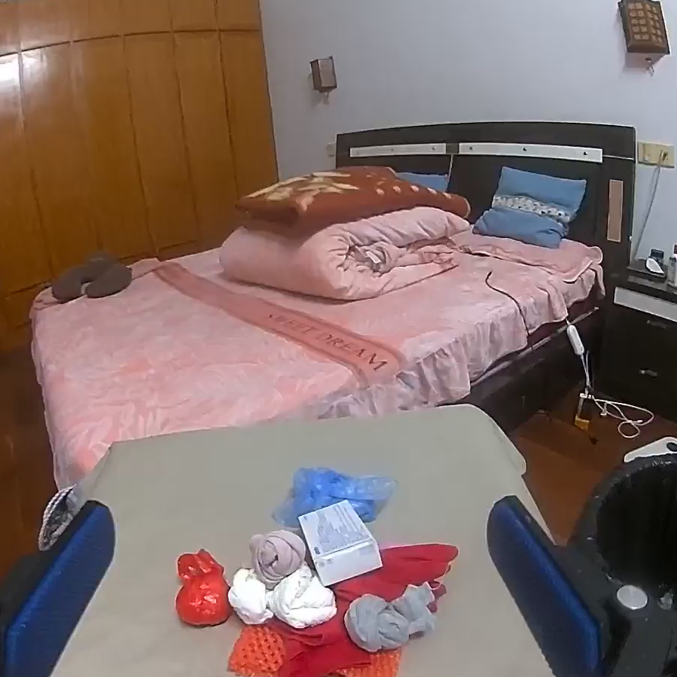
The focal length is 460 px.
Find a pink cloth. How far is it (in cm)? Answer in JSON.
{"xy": [377, 255], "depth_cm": 134.9}
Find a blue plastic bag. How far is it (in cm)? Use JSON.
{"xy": [315, 486], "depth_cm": 50.8}
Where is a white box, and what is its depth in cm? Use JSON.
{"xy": [344, 551], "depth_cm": 37.1}
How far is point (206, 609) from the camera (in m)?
0.368
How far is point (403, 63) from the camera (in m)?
2.166
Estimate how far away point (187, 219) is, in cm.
328.4
